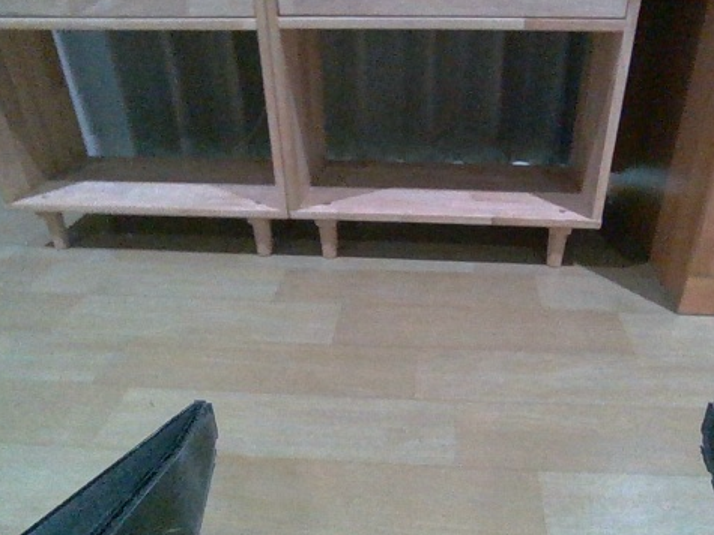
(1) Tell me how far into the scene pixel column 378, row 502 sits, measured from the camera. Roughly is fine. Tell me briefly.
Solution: 71 cm from the camera.
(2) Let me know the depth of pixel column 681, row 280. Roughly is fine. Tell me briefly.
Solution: Roughly 98 cm from the viewpoint.
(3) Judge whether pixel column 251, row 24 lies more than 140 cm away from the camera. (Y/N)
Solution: N
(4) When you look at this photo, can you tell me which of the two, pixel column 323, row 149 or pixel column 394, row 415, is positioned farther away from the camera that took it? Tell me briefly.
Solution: Pixel column 323, row 149 is the more distant one.
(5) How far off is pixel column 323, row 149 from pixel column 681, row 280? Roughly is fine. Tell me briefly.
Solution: ~78 cm
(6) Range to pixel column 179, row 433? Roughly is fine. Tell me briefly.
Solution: About 9 cm.
